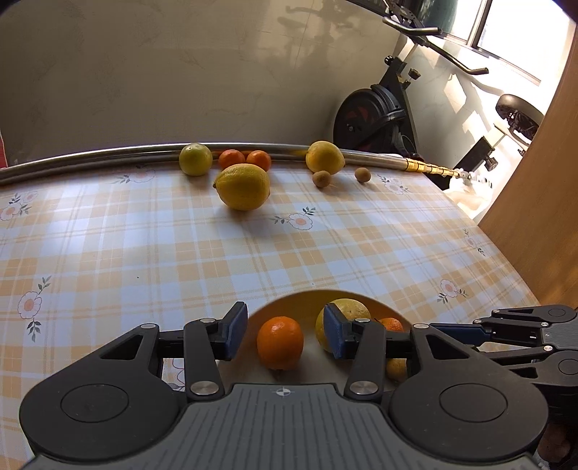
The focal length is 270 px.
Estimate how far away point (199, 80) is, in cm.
101.3
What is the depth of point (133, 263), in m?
0.221
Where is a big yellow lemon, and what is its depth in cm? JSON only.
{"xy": [241, 185], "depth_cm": 27.7}
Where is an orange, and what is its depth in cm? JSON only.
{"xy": [280, 337], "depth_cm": 15.4}
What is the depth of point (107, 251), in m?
0.221
